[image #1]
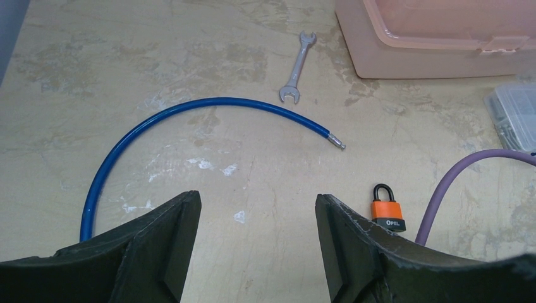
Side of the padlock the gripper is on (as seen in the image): left
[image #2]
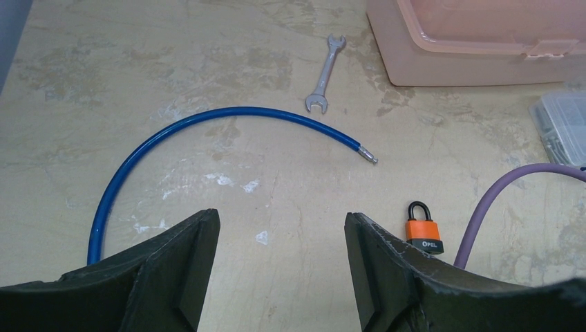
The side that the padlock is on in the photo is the right.
